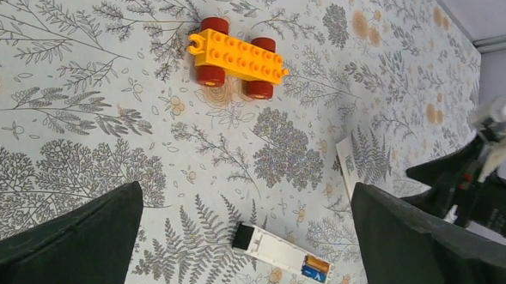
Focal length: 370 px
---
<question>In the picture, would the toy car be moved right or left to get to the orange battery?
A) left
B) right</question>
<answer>B) right</answer>
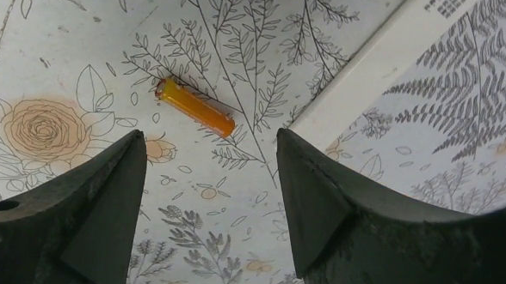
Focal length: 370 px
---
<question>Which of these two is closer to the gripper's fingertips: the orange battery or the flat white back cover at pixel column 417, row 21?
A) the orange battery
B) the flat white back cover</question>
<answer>A) the orange battery</answer>
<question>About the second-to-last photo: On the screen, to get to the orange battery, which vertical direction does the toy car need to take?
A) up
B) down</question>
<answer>B) down</answer>
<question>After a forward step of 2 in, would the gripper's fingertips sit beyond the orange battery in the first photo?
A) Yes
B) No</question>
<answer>B) No</answer>
